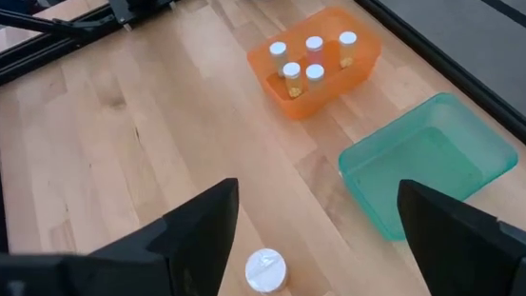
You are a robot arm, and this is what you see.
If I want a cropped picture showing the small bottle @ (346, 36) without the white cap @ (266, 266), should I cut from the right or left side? left
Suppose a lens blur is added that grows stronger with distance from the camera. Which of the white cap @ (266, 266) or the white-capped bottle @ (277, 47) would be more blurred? the white-capped bottle
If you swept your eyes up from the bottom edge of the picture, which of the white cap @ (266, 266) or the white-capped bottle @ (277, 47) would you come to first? the white cap
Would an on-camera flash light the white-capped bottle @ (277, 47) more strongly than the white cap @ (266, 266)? no
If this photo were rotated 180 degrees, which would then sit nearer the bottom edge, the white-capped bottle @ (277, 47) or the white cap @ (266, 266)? the white-capped bottle
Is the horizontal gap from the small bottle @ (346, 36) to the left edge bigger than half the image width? yes
